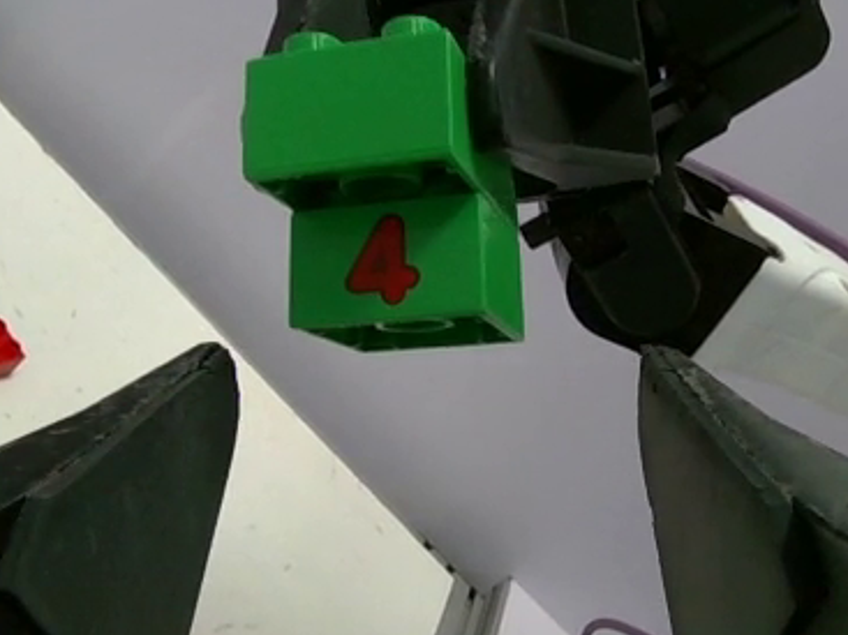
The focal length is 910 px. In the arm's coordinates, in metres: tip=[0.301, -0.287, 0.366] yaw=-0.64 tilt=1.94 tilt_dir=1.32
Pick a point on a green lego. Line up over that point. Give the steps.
Green lego: pixel (347, 121)
Going straight down, the gripper lands at: (433, 364)
Error right in the picture ~ -0.037 m
Error up in the picture ~ -0.007 m, ignoring height (the point only appears above the landing spot because of the viewpoint)
Picture right, in the arm's axes = (cos(yaw), sin(yaw)) = (cos(-0.64), sin(-0.64)) = (0.802, -0.597)
Picture up, in the arm's axes = (-sin(yaw), cos(yaw)) = (0.597, 0.802)
Move = error right * picture right + error up * picture up = -0.037 * (0.802, -0.597) + (-0.007) * (0.597, 0.802) = (-0.034, 0.016) m
New position = tip + move = (0.301, -0.287) + (-0.034, 0.016) = (0.267, -0.271) m
Distance to move = sqrt((-0.034)**2 + 0.016**2) = 0.038 m
Lined up to begin with (within 0.02 m)? 0.038 >= 0.02, so no
